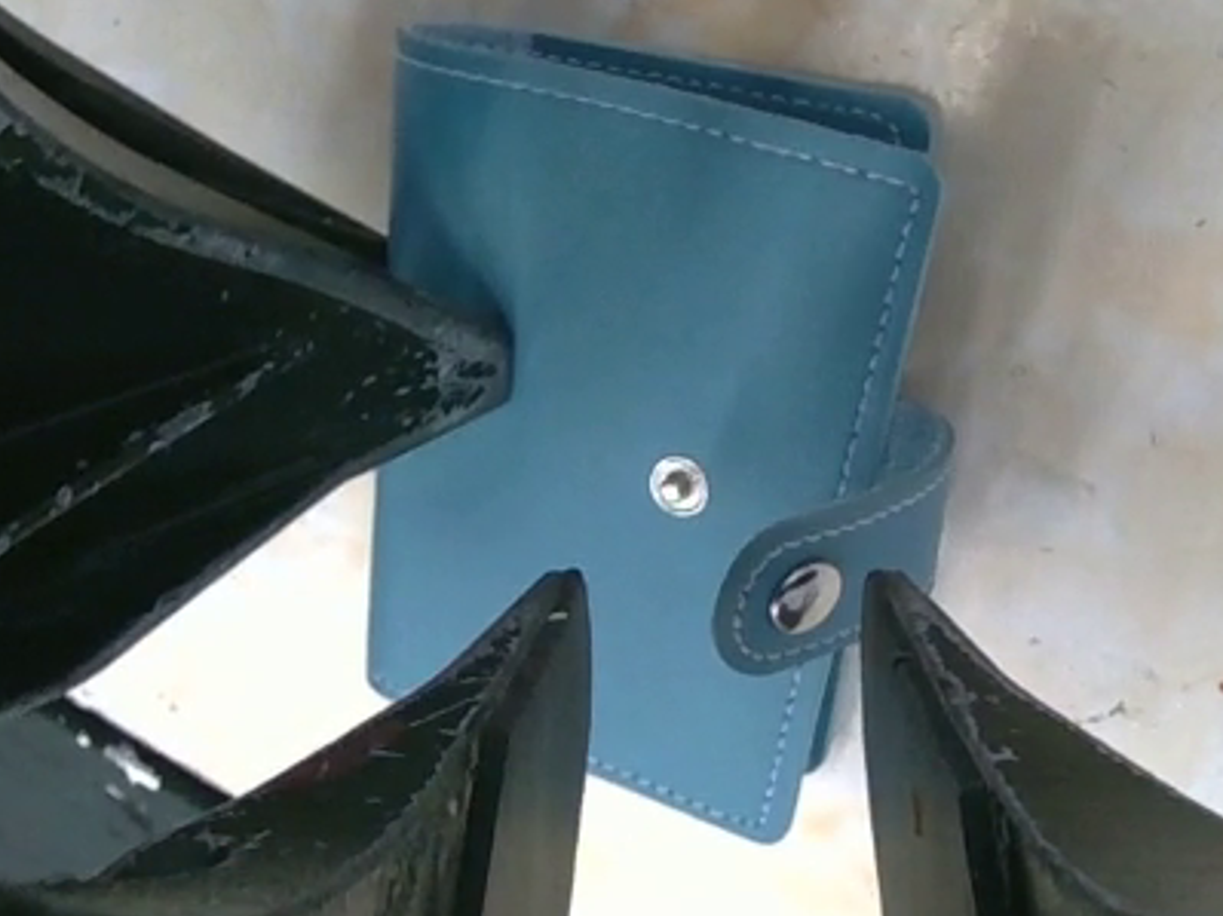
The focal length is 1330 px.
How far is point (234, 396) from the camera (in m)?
0.15
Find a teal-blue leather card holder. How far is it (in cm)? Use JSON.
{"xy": [675, 209], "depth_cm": 17.0}
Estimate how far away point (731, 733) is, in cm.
19.3
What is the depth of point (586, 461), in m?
0.19
